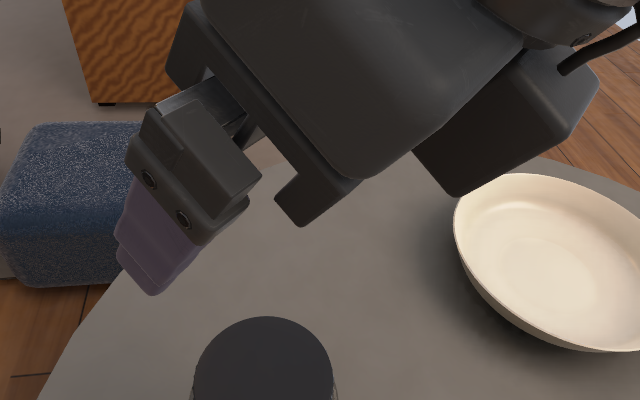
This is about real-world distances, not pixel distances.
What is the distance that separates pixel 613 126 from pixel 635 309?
190.5 centimetres

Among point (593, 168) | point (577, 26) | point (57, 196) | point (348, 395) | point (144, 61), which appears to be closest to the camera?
point (577, 26)

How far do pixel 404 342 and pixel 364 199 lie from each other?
0.19 m

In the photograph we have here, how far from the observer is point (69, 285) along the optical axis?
1.19 metres

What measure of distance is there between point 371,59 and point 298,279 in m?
0.41

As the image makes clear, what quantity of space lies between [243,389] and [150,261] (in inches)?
5.80

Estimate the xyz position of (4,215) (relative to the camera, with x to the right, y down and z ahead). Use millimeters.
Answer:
(-699, 34, 1024)

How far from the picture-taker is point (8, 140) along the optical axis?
159.5 centimetres

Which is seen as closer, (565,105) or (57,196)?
(565,105)

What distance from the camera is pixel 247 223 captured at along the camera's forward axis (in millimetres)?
508

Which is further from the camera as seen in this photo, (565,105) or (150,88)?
(150,88)

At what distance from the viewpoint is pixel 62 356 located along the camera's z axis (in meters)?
0.38

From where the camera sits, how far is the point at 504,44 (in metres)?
0.08

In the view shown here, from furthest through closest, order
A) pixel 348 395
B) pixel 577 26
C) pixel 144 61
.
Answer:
1. pixel 144 61
2. pixel 348 395
3. pixel 577 26

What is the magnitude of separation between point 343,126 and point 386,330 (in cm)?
38.0

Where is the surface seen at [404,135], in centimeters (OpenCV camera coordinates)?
(1.3, -1.0, 7.1)

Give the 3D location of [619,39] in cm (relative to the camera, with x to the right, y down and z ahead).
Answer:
(6.0, -3.2, 9.3)

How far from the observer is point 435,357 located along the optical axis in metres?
0.41

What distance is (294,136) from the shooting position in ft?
0.28

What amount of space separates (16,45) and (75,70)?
1.192 ft

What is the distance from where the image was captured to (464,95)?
7.2cm

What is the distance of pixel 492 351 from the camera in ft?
1.38

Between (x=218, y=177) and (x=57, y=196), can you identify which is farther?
(x=57, y=196)
